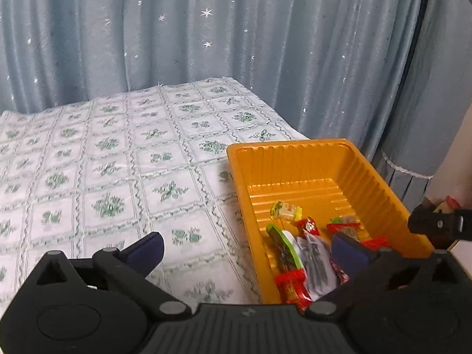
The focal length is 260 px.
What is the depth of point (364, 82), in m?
1.109
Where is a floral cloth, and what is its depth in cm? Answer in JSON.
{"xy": [100, 168], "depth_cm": 40.2}
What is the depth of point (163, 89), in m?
0.683
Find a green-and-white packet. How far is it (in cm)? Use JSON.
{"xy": [286, 247], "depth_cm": 27.9}
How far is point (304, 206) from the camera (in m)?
0.380
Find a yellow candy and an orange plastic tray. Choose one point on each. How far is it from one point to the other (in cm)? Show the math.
Yellow candy: at (286, 211), depth ≈ 35.3 cm
Orange plastic tray: at (289, 147), depth ≈ 39.1 cm
Difference across the image ≈ 9.3 cm
Depth difference = 39.1 - 35.3 = 3.8 cm
Total distance = sqrt(difference across the image^2 + depth difference^2) = sqrt(9.3^2 + 3.8^2) = 10.0 cm
